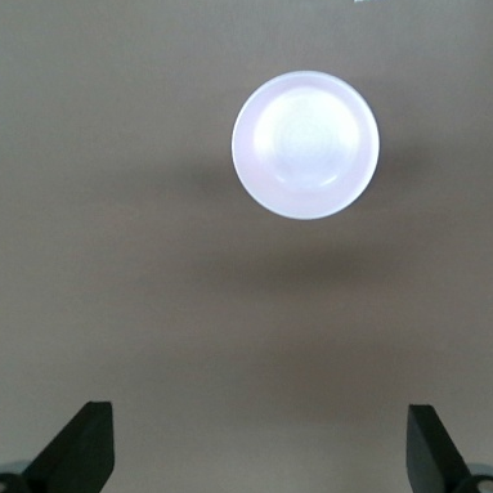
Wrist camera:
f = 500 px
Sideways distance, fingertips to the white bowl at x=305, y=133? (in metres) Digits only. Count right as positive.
0.020

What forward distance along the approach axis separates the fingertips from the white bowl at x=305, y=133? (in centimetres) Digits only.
28.8

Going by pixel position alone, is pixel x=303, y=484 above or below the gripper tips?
below

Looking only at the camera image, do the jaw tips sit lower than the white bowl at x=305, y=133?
yes

